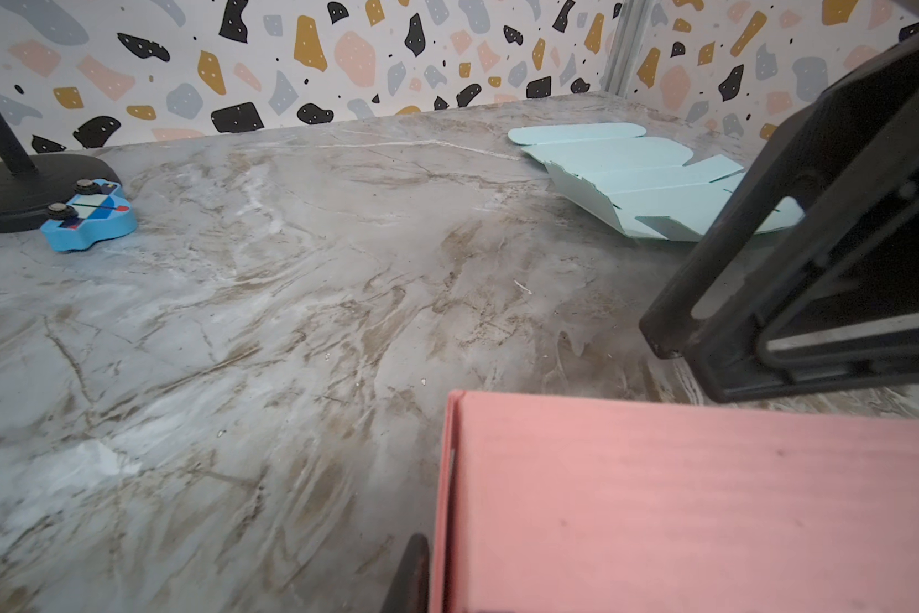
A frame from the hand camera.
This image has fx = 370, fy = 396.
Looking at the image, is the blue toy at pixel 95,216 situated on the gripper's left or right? It's left for the blue toy at pixel 95,216.
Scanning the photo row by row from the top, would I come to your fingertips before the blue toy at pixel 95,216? No.
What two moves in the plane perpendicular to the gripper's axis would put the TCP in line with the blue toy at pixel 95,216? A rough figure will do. You'd move 26 centimeters left and 4 centimeters up.
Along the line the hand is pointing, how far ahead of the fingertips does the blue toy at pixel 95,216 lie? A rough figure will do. 23 centimeters more.
